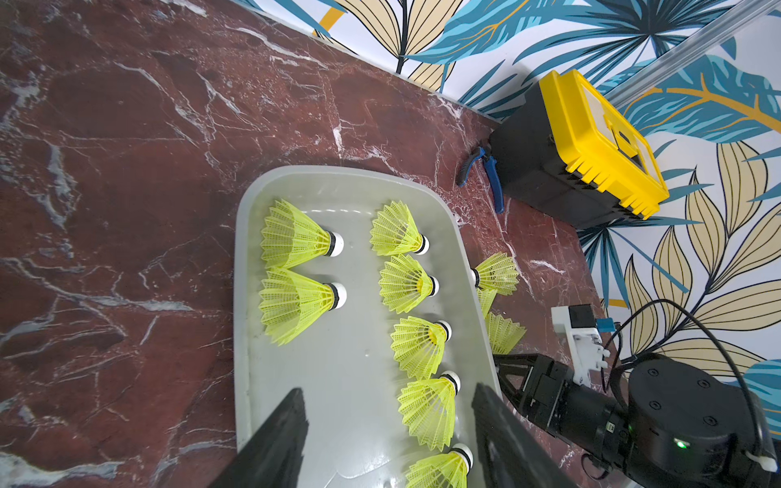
Were the two exactly the same model, which would appear bigger in this gripper's view, the yellow lid or the pinched shuttlecock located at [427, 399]?
The pinched shuttlecock.
A scan reads the image's pixels row by row starting from the top. Which does it reach first, the yellow lid or the pinched shuttlecock?
The yellow lid.
If arms enter from the left and right edges of the photo and the nearer arm always does the grasp, should the left arm take the yellow lid?
No.
Suppose wrapping paper unrolled sideways across the frame reached the yellow lid first and the pinched shuttlecock second. Which edge, right or left, did it start at?
Right.
Is the sign of range_to(the pinched shuttlecock) minus range_to(the yellow lid) negative or positive?
Negative.
